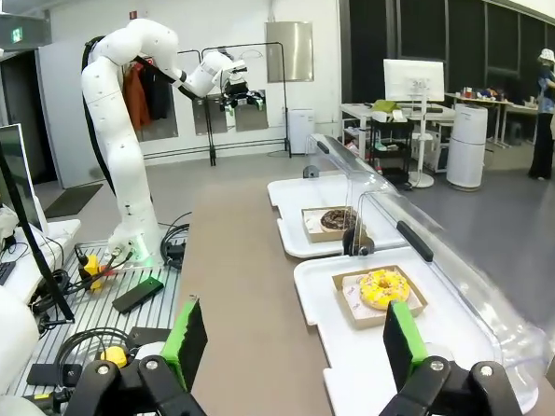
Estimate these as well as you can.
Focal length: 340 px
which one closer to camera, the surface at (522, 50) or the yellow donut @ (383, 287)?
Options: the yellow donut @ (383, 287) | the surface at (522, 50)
the yellow donut @ (383, 287)

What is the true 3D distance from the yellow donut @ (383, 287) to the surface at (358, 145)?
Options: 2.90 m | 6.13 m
2.90 m

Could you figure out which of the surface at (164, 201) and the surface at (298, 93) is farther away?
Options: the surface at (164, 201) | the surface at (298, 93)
the surface at (298, 93)

